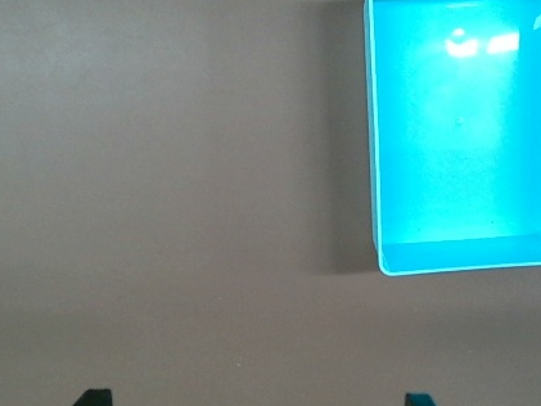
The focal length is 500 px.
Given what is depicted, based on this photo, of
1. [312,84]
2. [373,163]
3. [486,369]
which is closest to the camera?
[373,163]

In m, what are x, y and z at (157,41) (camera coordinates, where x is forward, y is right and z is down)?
(0.607, -0.134, -0.192)

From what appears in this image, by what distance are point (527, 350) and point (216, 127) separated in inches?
19.87

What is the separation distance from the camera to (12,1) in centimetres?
60.9

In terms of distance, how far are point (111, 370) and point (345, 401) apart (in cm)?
32.1

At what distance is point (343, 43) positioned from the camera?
59.7 centimetres

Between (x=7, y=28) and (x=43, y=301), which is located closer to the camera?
(x=7, y=28)

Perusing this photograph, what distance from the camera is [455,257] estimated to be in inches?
22.18

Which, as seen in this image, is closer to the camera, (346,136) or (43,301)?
(346,136)

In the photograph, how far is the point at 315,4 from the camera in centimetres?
59.2

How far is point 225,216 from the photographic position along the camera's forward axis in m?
0.635

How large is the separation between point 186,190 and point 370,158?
0.233m

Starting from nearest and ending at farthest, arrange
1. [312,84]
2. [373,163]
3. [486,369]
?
[373,163] → [312,84] → [486,369]

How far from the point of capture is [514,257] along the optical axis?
547 mm

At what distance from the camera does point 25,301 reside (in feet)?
2.182

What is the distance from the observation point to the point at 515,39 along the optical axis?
23.10 inches

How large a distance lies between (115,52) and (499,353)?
0.627 m

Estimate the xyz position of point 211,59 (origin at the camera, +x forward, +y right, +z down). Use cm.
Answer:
(60.8, -7.0, -17.2)

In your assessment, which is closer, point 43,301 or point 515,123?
point 515,123

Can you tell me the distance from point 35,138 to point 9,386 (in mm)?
342

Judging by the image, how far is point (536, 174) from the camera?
0.608 metres

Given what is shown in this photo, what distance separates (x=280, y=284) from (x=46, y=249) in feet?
1.001

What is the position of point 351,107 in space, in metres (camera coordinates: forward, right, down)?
(0.608, 0.099, -0.117)
